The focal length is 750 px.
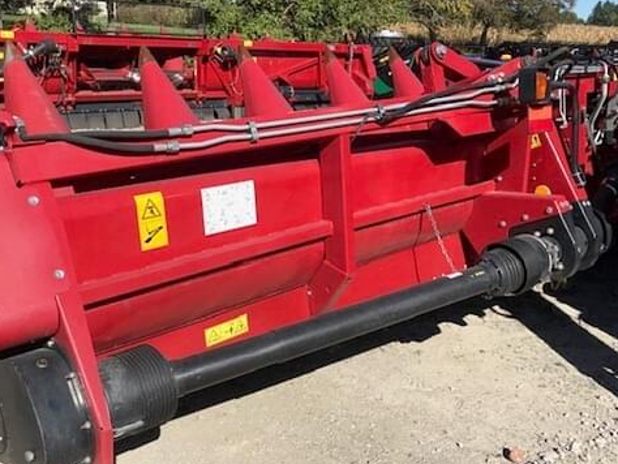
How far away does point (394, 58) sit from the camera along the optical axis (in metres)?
3.70

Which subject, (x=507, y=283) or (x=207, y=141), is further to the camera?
(x=507, y=283)

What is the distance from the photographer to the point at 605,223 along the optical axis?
328cm

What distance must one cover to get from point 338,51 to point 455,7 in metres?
10.2

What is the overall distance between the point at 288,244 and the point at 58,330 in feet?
3.51

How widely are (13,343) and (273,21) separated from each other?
11.1 meters

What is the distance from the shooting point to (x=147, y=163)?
221 centimetres

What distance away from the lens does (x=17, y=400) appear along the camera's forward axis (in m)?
1.85

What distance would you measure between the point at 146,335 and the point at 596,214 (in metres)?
2.00

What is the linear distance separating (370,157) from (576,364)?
1.53 metres

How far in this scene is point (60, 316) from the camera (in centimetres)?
196

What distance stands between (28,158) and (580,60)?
9.24ft

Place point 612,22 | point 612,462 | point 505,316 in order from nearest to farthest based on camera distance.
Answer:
point 612,462 < point 505,316 < point 612,22

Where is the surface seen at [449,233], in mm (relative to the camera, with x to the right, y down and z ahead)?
(687, 10, 3645)

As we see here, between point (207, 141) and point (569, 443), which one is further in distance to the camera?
point (569, 443)

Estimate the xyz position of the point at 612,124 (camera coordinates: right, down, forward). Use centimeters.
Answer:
(156, -55, 378)

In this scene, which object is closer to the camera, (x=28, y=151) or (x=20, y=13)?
(x=28, y=151)

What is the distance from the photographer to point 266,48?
21.1 ft

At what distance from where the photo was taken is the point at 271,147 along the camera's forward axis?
2.74 meters

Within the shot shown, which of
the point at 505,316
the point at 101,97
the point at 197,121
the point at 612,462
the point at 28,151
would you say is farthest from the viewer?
the point at 101,97

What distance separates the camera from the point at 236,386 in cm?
345

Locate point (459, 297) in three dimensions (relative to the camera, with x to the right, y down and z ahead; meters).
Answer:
(0.56, 0.25, 2.79)

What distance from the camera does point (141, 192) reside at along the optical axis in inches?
95.6
